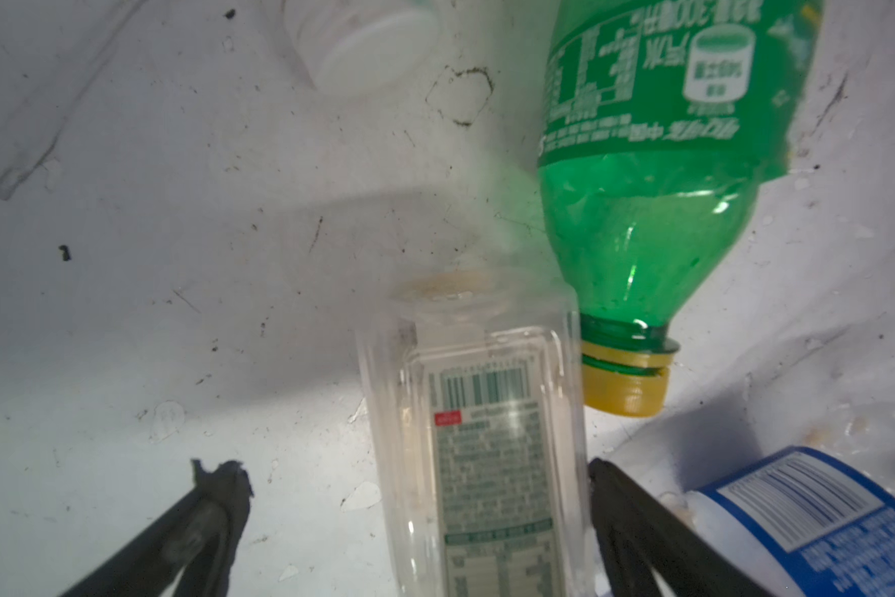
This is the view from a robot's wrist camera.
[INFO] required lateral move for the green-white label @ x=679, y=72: Right.
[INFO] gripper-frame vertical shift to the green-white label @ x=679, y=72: Up: 3.7 in.
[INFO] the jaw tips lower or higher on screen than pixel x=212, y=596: Higher.
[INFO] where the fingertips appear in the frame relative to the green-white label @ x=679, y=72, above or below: Below.
